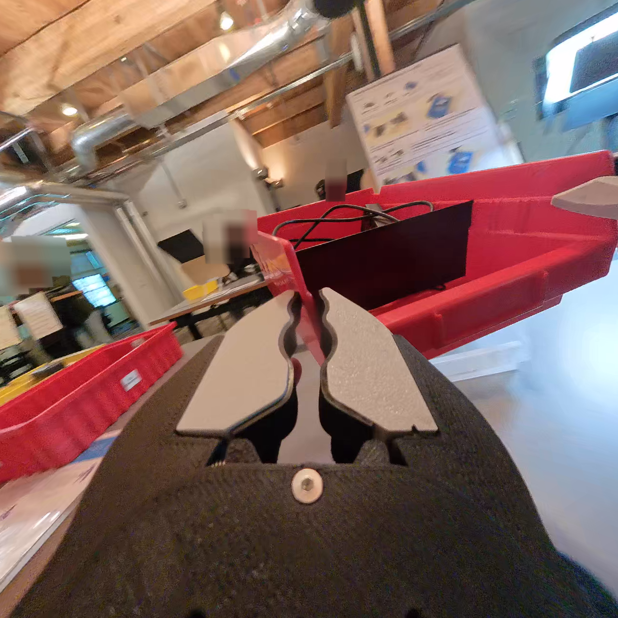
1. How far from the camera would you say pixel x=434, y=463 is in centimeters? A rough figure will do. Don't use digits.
six centimetres
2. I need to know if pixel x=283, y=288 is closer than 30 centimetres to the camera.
yes
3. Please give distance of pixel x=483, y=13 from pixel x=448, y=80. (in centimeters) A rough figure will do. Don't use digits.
five hundred three centimetres
